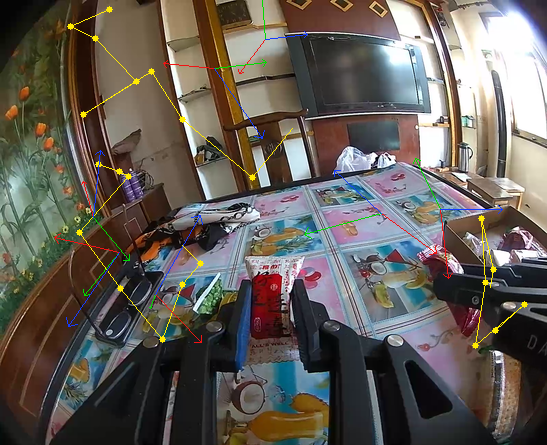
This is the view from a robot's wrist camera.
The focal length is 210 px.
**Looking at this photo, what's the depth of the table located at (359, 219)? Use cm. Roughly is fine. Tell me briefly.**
36 cm or so.

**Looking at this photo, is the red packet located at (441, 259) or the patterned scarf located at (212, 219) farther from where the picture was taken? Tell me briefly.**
Probably the patterned scarf.

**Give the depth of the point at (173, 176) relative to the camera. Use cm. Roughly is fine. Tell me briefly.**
It's about 155 cm away.

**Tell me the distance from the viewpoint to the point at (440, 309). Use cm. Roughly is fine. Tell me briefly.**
The camera is 16 cm from the point at (440, 309).

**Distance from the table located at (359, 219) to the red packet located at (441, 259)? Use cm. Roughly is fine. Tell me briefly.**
About 26 cm apart.

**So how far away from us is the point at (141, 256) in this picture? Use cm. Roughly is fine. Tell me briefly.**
39 cm from the camera.

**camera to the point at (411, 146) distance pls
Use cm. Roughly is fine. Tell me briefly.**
Around 154 cm.

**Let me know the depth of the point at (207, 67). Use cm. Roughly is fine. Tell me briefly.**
I'd say 108 cm.

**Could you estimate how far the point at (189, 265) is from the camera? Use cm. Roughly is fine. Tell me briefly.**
Around 35 cm.

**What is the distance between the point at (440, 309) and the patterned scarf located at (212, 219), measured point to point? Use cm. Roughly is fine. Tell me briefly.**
My estimate is 40 cm.

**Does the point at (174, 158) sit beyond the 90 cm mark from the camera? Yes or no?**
yes

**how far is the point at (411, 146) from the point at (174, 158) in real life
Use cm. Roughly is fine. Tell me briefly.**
They're about 209 cm apart.

